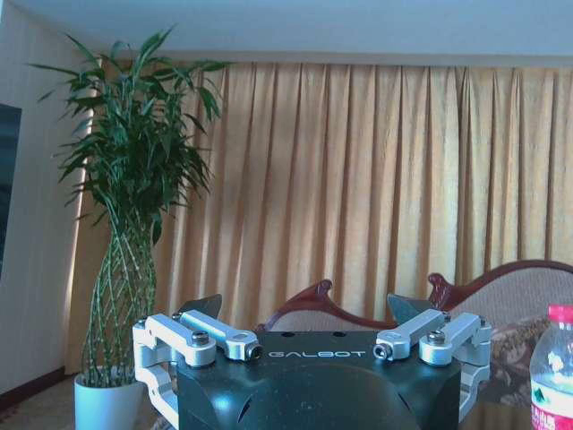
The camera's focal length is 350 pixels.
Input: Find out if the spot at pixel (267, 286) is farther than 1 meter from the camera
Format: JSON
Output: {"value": true}
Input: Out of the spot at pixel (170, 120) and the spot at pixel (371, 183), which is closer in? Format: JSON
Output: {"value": "spot at pixel (170, 120)"}
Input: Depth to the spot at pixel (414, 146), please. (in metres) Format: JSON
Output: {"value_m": 2.35}
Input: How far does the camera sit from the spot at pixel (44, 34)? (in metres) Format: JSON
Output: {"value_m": 2.12}
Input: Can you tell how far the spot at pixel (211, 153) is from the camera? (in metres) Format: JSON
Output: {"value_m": 2.49}
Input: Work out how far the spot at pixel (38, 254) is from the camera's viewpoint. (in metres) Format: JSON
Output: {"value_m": 2.20}
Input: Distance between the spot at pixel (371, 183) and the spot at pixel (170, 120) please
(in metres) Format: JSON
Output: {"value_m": 1.32}
